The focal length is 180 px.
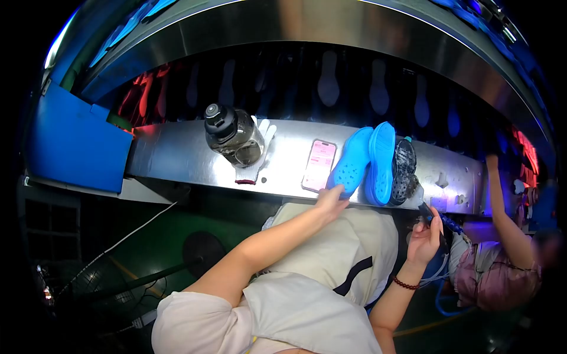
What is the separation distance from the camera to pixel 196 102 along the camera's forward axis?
633mm

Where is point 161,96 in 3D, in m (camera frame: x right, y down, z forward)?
(-0.636, -0.438, 0.629)

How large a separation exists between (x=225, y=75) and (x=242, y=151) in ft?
1.17

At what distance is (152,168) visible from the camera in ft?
1.87

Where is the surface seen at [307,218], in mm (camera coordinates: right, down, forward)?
(30, 62, 356)

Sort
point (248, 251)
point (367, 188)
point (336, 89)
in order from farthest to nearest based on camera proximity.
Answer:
point (336, 89) → point (367, 188) → point (248, 251)

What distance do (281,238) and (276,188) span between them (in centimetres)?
22.4

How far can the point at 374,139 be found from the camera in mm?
455

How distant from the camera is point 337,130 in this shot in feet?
1.74

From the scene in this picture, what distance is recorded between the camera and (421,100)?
0.53m

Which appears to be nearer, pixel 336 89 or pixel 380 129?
pixel 380 129

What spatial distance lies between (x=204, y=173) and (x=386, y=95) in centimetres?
69.9

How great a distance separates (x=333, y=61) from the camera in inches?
21.56

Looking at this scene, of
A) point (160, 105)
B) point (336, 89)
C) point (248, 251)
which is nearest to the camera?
point (248, 251)

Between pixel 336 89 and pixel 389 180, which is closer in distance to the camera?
pixel 389 180

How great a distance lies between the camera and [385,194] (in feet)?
1.50

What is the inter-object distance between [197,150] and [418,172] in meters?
0.76

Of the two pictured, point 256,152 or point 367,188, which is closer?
point 367,188

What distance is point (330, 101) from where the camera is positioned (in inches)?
22.93

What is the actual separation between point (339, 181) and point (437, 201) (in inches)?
14.94

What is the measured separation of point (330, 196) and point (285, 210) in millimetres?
204

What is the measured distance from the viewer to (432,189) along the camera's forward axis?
48.6cm

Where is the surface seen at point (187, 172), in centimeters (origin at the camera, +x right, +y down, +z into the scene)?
(-36.6, -5.1, 55.7)
